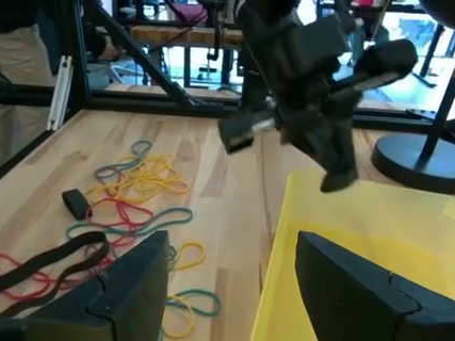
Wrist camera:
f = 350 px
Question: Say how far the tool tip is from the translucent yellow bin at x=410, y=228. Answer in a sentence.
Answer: It measures 36.5 cm.

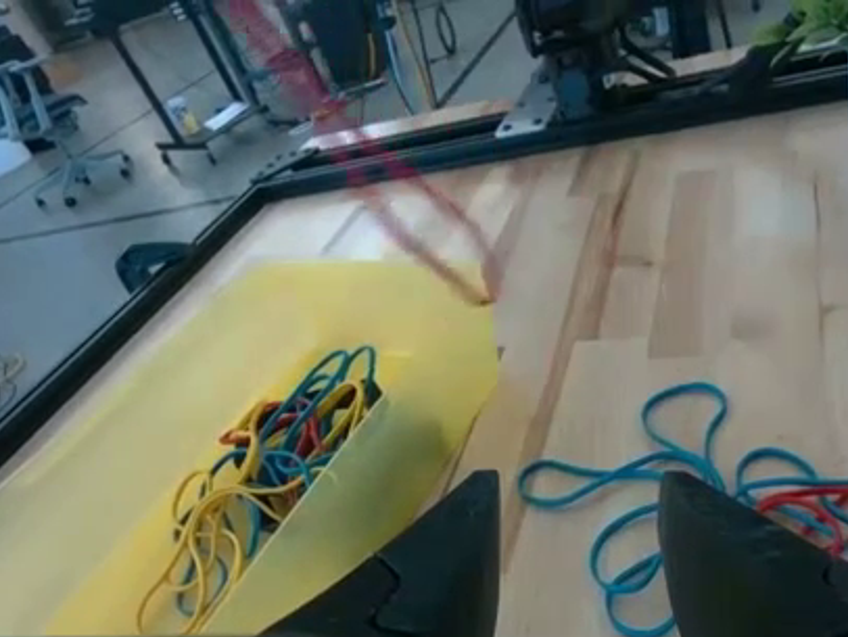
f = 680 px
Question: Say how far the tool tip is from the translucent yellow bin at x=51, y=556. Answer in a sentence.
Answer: It measures 35.5 cm.

